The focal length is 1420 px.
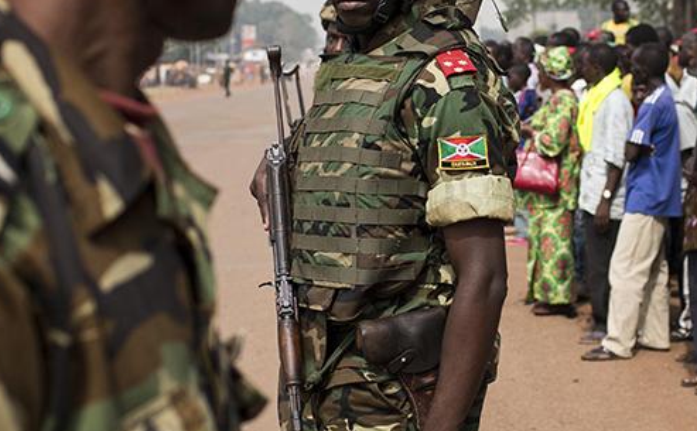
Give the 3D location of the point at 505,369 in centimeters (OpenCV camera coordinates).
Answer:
(94, 92, 848)

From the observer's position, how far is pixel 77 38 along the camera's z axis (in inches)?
54.4

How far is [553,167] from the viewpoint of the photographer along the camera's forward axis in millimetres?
9836

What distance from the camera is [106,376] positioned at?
4.16 ft

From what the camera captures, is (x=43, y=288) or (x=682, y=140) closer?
(x=43, y=288)

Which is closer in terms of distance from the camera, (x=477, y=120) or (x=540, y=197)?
(x=477, y=120)

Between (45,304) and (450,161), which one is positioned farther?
(450,161)

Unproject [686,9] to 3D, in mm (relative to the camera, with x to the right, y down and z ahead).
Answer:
(9028, -5514, 37071)

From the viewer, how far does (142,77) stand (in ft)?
4.92

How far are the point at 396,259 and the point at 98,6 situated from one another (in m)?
1.66

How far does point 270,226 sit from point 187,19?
1.83m

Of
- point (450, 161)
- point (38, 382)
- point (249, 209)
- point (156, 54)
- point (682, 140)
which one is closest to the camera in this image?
point (38, 382)

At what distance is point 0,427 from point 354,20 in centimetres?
205

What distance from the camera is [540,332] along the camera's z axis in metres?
9.61

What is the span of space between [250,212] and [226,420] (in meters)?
14.8

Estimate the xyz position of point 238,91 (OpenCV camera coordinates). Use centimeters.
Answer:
(-530, -604, 6911)

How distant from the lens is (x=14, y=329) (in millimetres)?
1190

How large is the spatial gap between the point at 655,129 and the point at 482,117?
5.54 metres

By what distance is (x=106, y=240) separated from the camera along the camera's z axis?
129cm

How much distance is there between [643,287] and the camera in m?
8.66

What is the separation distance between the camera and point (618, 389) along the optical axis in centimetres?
786

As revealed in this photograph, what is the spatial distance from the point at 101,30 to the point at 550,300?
901 centimetres

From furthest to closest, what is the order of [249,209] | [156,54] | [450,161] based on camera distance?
[249,209] → [450,161] → [156,54]
